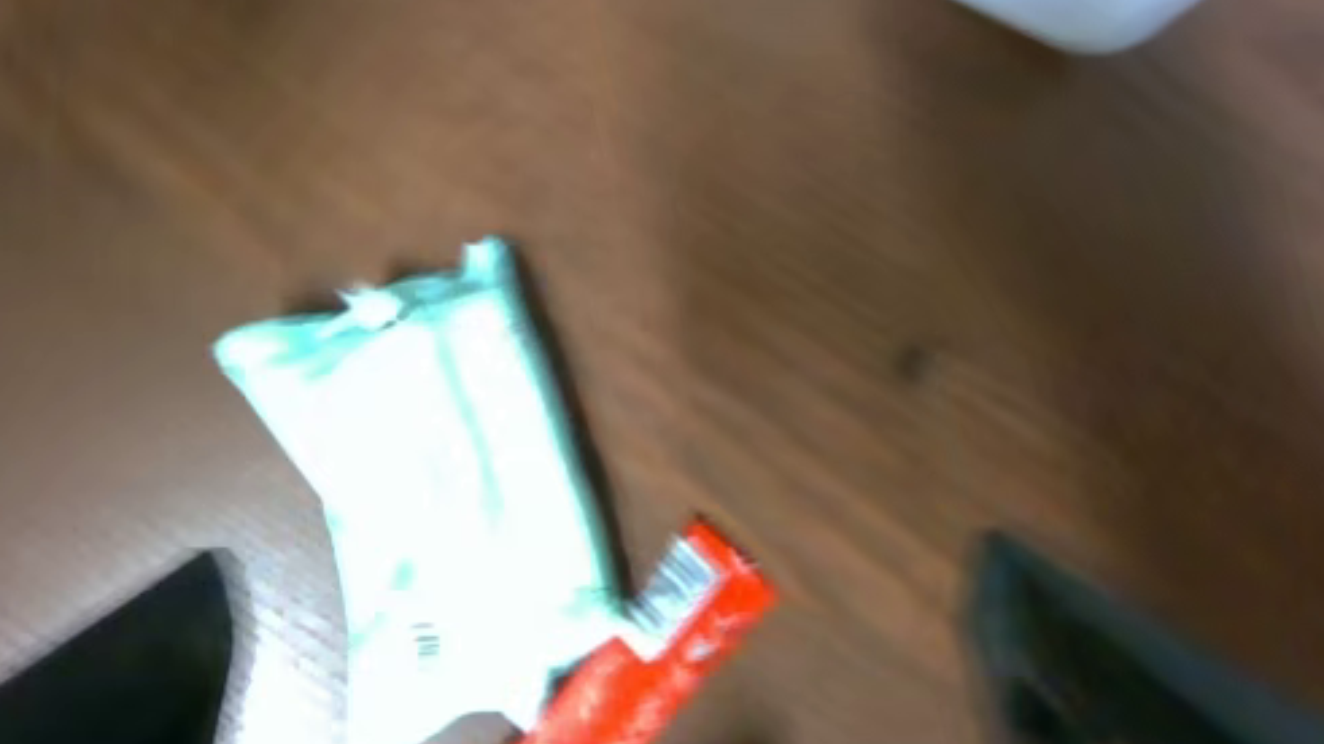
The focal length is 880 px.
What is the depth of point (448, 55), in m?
0.284
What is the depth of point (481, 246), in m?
0.268
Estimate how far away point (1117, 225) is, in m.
0.286
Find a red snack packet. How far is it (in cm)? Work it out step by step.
Position in the image: (707, 597)
Edges: (595, 653), (669, 715)
Size in the image = sqrt((669 - 595)**2 + (715 - 653)**2) = 97 px
Actual size ~ 2.9 cm
Distance = focal length * actual size / size in the image = 880 * 2.9 / 97 = 26.3 cm
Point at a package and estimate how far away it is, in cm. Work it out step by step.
Position in the image: (403, 394)
Edges: (362, 288), (496, 709)
Size in the image = sqrt((496 - 362)**2 + (709 - 288)**2) = 442 px
Actual size ~ 12.9 cm
Distance = focal length * actual size / size in the image = 880 * 12.9 / 442 = 25.7 cm
